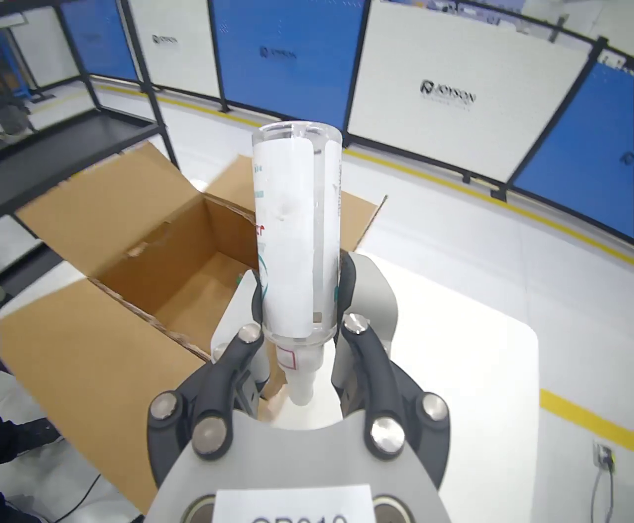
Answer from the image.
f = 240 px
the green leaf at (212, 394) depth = Not visible.
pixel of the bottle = (324, 198)
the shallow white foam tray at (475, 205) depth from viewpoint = Not found.
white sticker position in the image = (294, 502)
